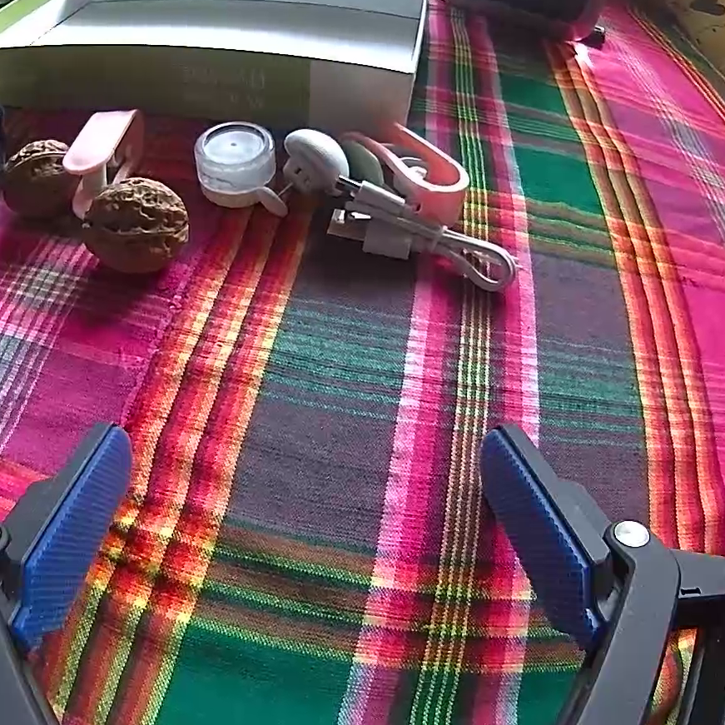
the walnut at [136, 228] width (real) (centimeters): 3
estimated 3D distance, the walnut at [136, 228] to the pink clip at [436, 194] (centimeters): 9
